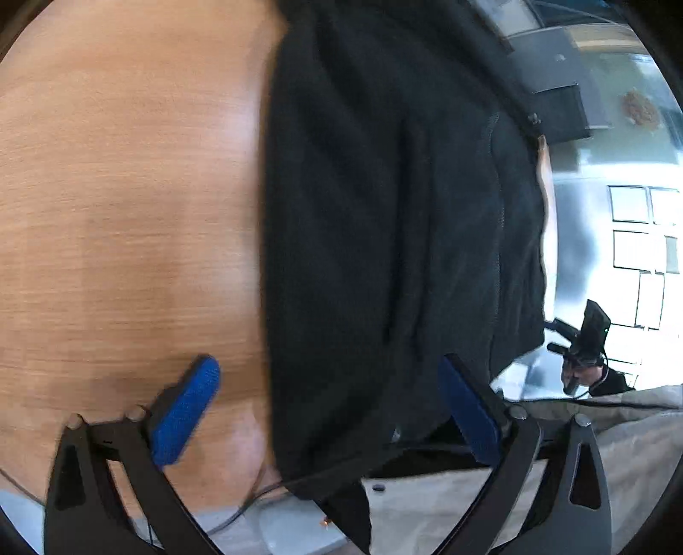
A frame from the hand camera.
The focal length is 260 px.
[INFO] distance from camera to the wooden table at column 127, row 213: 12 cm
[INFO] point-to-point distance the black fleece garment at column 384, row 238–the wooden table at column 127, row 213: 20 cm
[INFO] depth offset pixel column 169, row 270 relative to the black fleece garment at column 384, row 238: -8 cm
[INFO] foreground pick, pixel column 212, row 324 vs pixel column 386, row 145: pixel column 212, row 324
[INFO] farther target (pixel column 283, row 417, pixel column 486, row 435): pixel column 283, row 417
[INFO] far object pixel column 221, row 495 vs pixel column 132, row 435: pixel column 221, row 495
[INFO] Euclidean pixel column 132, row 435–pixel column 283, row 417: 15 cm
